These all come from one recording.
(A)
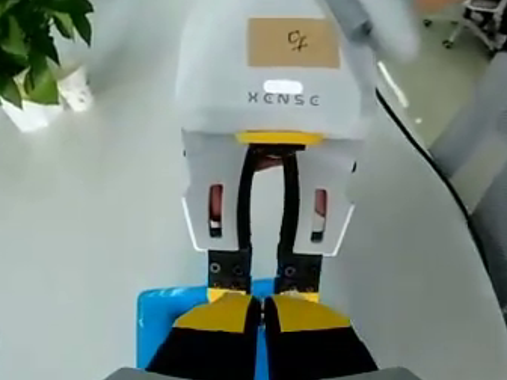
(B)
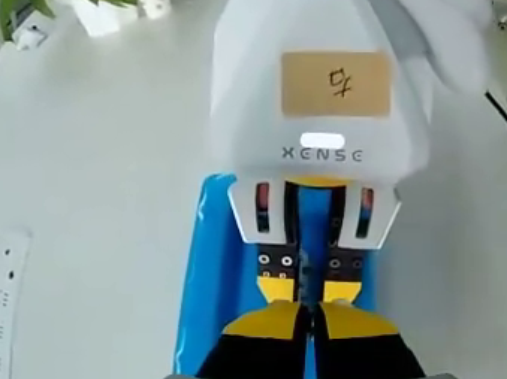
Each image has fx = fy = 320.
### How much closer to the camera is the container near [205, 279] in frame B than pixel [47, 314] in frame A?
6.9 centimeters

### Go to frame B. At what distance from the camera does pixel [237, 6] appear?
8.1 centimeters

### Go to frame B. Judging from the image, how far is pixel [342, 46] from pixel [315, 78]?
1.0 centimeters

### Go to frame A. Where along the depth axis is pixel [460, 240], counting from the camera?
28.6 centimeters

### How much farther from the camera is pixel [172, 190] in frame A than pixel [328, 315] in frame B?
27.9 centimeters

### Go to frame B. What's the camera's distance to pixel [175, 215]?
28.8 centimeters

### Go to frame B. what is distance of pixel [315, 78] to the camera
6.7 centimeters

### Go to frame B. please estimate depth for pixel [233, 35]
7.9 centimeters

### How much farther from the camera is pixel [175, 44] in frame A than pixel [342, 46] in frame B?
54.3 centimeters

